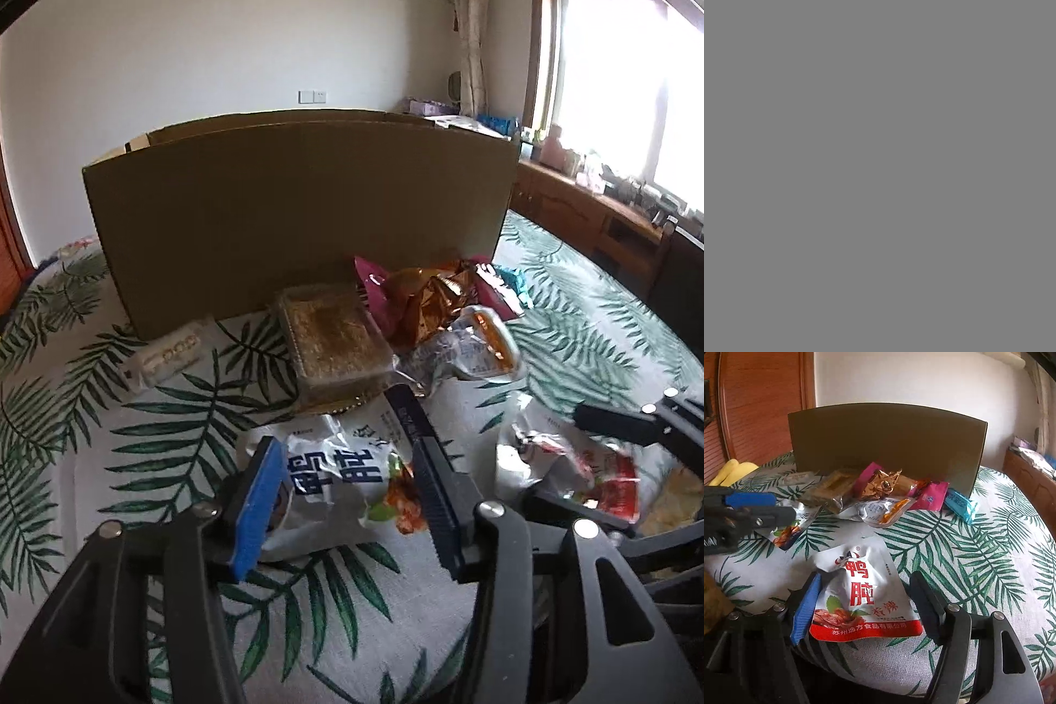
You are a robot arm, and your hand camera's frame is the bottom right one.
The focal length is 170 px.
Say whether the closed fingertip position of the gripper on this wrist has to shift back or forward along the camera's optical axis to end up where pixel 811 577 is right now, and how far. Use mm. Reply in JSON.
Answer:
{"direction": "back", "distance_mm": 28}

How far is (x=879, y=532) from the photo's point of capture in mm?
167

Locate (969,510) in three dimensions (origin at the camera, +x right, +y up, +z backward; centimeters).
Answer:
(11.4, 2.3, -18.8)

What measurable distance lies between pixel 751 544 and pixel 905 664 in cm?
18.2

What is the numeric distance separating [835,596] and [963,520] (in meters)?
0.170

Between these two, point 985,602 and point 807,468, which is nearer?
point 985,602

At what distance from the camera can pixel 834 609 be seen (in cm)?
9.5

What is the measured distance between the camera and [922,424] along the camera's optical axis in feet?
0.581

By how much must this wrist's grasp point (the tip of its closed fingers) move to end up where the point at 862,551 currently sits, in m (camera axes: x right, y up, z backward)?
(-0.004, 0.021, -0.002)

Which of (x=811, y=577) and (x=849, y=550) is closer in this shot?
(x=811, y=577)

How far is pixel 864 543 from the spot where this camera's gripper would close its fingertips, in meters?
0.028

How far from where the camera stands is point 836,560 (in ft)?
0.399

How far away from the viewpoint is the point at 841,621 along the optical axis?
0.295 ft

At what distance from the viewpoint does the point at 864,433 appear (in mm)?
203

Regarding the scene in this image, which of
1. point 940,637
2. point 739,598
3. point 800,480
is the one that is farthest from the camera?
point 800,480

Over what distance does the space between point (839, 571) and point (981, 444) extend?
22.4 centimetres

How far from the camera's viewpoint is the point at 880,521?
0.484 feet

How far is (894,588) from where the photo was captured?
0.115m

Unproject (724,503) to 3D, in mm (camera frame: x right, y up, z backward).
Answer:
(-153, 26, -110)

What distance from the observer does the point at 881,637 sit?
0.085 metres

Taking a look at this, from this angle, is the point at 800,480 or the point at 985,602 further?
the point at 800,480

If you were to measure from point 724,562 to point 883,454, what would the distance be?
241 millimetres

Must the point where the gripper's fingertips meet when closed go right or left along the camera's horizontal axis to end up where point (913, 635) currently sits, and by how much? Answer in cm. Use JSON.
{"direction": "right", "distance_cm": 3.3}

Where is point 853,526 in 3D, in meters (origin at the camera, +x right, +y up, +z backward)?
(-0.027, 0.001, -0.172)

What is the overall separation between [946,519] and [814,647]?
0.600 ft

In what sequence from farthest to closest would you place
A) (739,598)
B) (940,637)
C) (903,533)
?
(903,533) → (739,598) → (940,637)

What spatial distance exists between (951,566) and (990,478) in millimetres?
325
